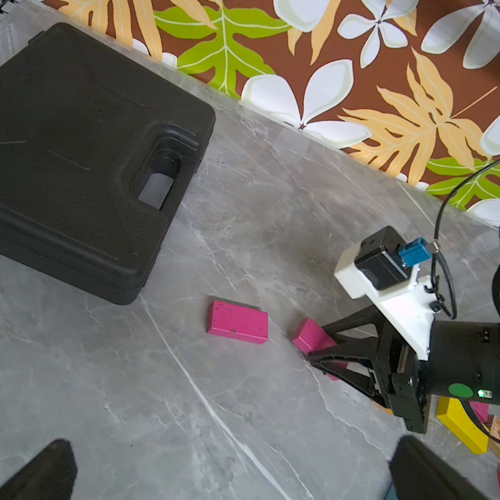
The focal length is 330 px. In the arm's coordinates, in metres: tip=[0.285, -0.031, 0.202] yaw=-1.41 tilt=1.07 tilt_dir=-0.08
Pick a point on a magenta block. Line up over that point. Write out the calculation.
Magenta block: at (239, 322)
Going straight down, the gripper lands at: (132, 476)
Gap right in the image ≈ 0.080 m
Gap up in the image ≈ 0.122 m
Image right, in the arm's axes = (cos(yaw), sin(yaw)) = (cos(-1.41), sin(-1.41)) = (0.160, -0.987)
Image up, in the arm's axes = (-sin(yaw), cos(yaw)) = (0.987, 0.160)
Move = gap right × image right + gap up × image up = 0.080 × (0.160, -0.987) + 0.122 × (0.987, 0.160) = (0.133, -0.059) m
Target = tip + move = (0.285, -0.031) + (0.133, -0.059) = (0.418, -0.090) m
Distance to move = √(0.133² + (-0.059)²) = 0.145 m
Already lined up (within 0.02 m)? 0.145 ≥ 0.02, so no
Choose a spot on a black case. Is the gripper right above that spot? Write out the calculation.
Black case: at (25, 171)
Going straight down, the gripper lands at: (132, 476)
Gap right in the image ≈ -0.119 m
Gap up in the image ≈ 0.185 m
Image right, in the arm's axes = (cos(yaw), sin(yaw)) = (cos(-1.41), sin(-1.41)) = (0.160, -0.987)
Image up, in the arm's axes = (-sin(yaw), cos(yaw)) = (0.987, 0.160)
Move = gap right × image right + gap up × image up = -0.119 × (0.160, -0.987) + 0.185 × (0.987, 0.160) = (0.164, 0.147) m
Target = tip + move = (0.285, -0.031) + (0.164, 0.147) = (0.449, 0.116) m
Distance to move = √(0.164² + 0.147²) = 0.220 m
Lined up (within 0.02 m)? 0.220 ≥ 0.02, so no
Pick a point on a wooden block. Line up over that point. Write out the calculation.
Wooden block: at (452, 415)
Going straight down, the gripper lands at: (132, 476)
Gap right in the image ≈ 0.345 m
Gap up in the image ≈ 0.058 m
Image right, in the arm's axes = (cos(yaw), sin(yaw)) = (cos(-1.41), sin(-1.41)) = (0.160, -0.987)
Image up, in the arm's axes = (-sin(yaw), cos(yaw)) = (0.987, 0.160)
Move = gap right × image right + gap up × image up = 0.345 × (0.160, -0.987) + 0.058 × (0.987, 0.160) = (0.112, -0.331) m
Target = tip + move = (0.285, -0.031) + (0.112, -0.331) = (0.397, -0.362) m
Distance to move = √(0.112² + (-0.331)²) = 0.349 m
Already lined up (within 0.02 m)? 0.349 ≥ 0.02, so no
